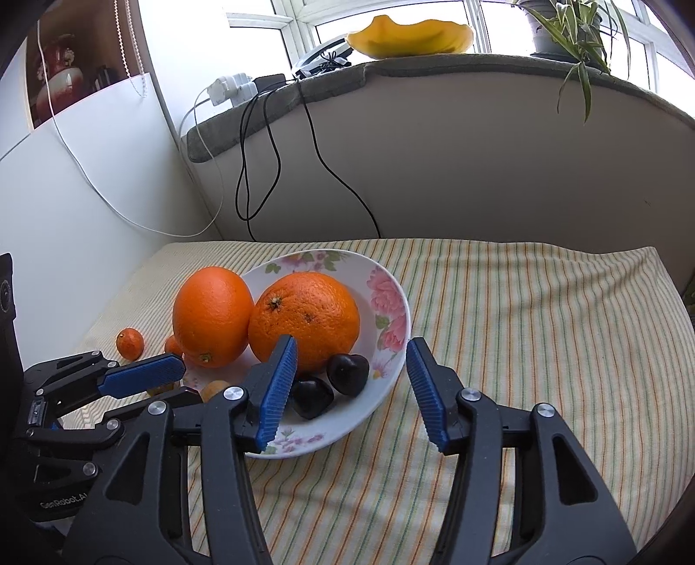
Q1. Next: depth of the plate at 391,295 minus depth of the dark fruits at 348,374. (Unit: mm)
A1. 48 mm.

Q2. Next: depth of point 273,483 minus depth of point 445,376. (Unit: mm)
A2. 34 mm.

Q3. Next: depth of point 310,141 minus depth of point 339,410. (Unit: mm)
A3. 237 mm.

